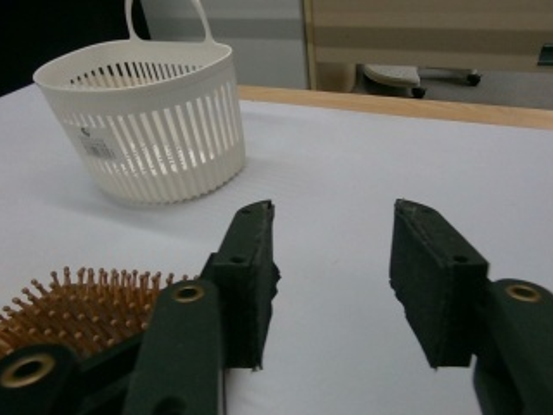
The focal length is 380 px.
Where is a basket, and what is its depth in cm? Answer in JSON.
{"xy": [140, 94], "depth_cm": 24.4}
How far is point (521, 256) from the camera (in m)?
0.230
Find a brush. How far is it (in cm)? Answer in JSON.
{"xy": [85, 313], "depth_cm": 17.6}
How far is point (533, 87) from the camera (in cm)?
186.1
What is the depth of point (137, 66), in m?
0.363
